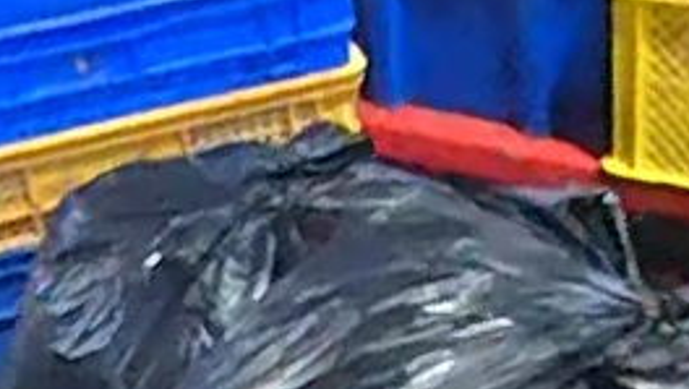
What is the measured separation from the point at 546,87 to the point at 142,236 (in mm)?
760

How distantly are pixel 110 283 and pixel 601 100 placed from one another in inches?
32.16

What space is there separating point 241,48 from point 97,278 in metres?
0.47

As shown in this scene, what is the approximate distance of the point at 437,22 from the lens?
1943 mm

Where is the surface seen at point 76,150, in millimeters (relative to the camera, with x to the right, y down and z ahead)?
(-290, -48, 1595)

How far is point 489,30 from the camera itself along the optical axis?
190.5 centimetres

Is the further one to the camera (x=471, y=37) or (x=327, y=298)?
(x=471, y=37)

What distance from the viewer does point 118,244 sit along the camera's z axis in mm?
1301

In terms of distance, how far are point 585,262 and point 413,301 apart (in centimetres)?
14.6

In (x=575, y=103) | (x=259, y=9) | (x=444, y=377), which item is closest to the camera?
(x=444, y=377)

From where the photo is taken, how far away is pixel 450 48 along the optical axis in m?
1.95

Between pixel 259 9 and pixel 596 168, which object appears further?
pixel 596 168

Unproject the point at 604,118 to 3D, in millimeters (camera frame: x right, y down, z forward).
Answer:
(326, -95, 1845)

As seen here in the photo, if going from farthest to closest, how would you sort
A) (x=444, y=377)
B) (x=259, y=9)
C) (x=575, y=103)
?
(x=575, y=103) → (x=259, y=9) → (x=444, y=377)

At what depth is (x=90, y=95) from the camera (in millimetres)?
1645

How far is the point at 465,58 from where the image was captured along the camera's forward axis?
1.94 m

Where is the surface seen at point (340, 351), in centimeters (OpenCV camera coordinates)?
(-0.2, 9.9, 93.3)

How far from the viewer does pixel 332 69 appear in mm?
1706

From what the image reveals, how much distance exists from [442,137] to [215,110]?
1.441 feet

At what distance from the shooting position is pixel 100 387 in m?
1.26

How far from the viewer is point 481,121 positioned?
197.1 centimetres

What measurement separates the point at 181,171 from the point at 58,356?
8.88 inches

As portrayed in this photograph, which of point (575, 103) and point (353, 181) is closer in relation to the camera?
point (353, 181)
